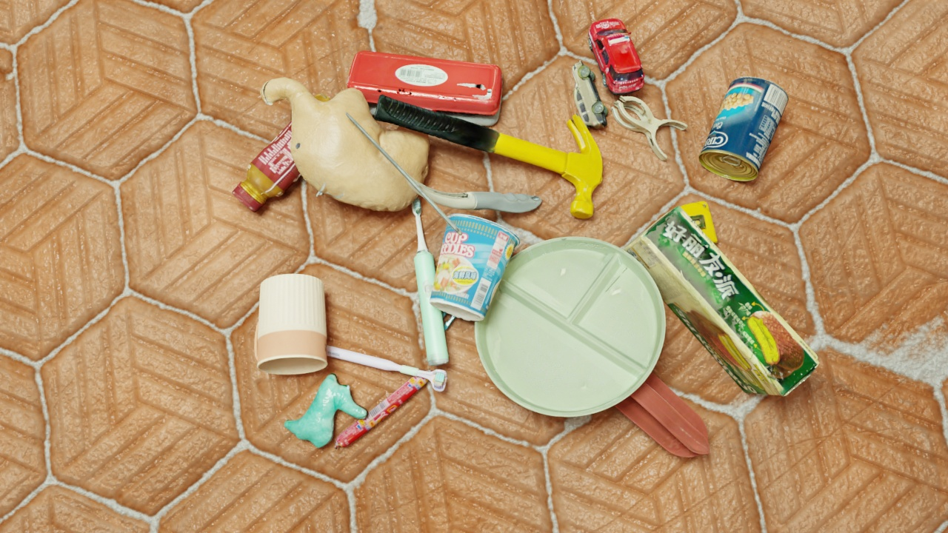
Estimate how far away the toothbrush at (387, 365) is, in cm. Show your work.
Edge pixels: (327, 354), (447, 380)
Physical size parallel to the image plane ≈ 15.4 cm
Apparent size = √((447 - 327)² + (380 - 354)²) = 123 px
Focal length ≈ 680 px
Distance = focal length × physical size / apparent size = 680 × 15.4 / 123 = 85.1 cm
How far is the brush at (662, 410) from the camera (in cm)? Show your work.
Edge pixels: (637, 389), (706, 454)
Physical size parallel to the image plane ≈ 11.5 cm
Apparent size = √((706 - 637)² + (454 - 389)²) = 95 px
Distance = focal length × physical size / apparent size = 680 × 11.5 / 95 = 82.3 cm
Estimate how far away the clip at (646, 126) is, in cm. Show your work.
Edge pixels: (620, 96), (665, 161)
Physical size parallel to the image plane ≈ 10.4 cm
Apparent size = √((665 - 620)² + (161 - 96)²) = 79 px
Distance = focal length × physical size / apparent size = 680 × 10.4 / 79 = 89.5 cm
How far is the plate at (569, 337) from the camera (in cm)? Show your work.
Edge pixels: (474, 327), (666, 327)
Physical size parallel to the image plane ≈ 23.2 cm
Apparent size = 666 - 474 = 192 px
Distance = focal length × physical size / apparent size = 680 × 23.2 / 192 = 82.2 cm
